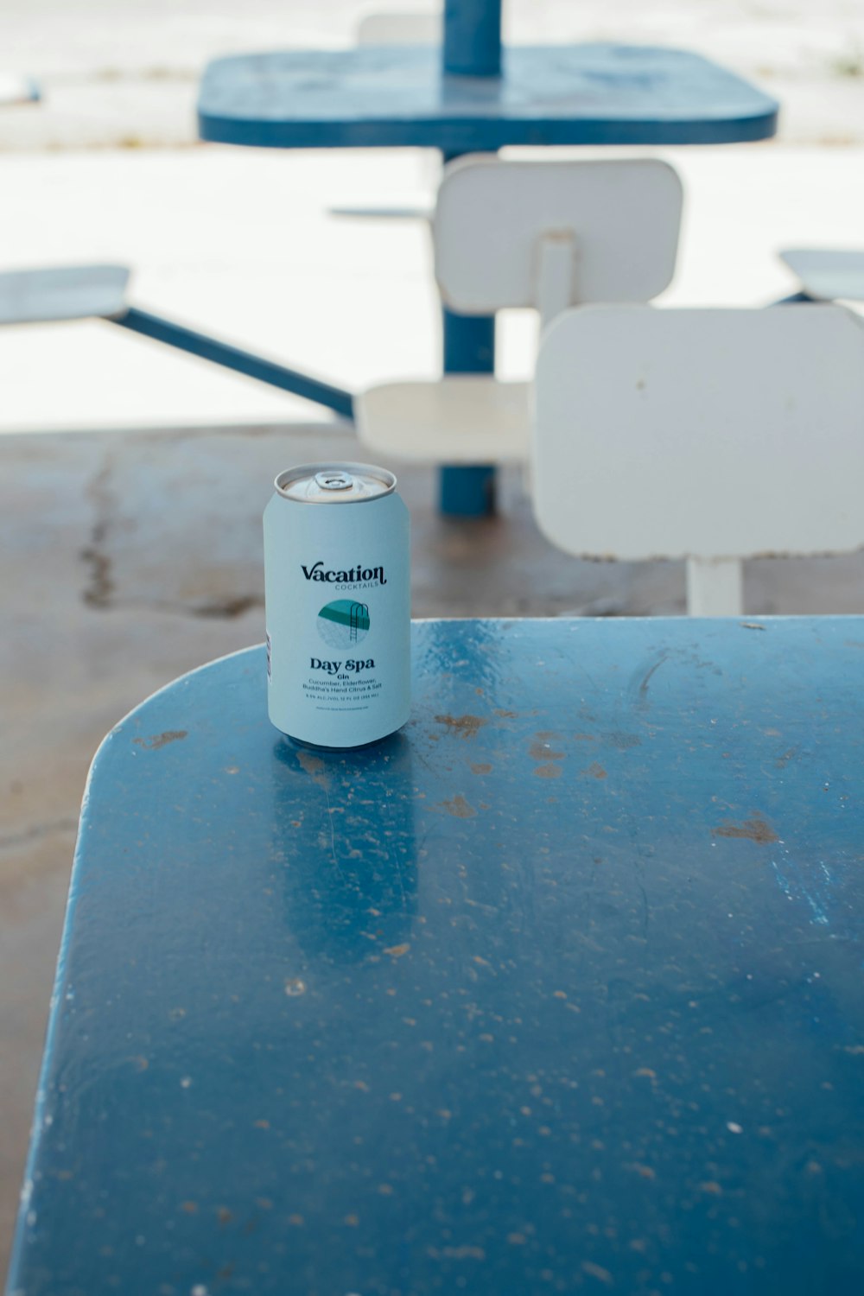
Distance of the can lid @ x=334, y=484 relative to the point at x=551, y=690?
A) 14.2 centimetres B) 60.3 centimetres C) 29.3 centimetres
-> A)
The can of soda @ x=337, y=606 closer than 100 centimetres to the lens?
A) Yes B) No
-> A)
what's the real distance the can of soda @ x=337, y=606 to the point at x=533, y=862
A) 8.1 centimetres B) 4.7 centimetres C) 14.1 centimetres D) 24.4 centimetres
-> C)
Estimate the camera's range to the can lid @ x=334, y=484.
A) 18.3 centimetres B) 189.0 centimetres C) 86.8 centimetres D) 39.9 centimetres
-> C)
